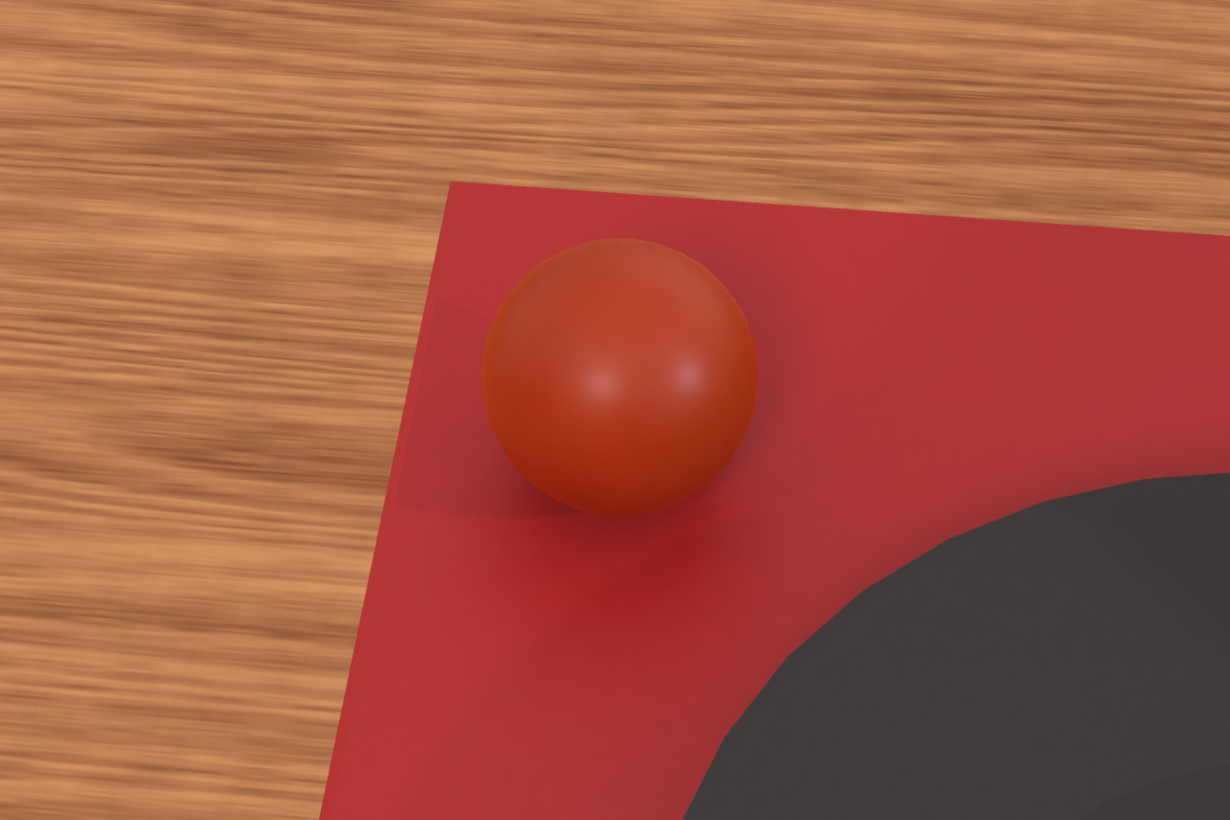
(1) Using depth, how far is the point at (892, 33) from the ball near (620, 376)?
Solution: Roughly 124.7 cm
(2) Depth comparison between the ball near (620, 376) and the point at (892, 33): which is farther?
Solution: The point at (892, 33)
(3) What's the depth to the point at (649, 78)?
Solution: Roughly 150.9 cm
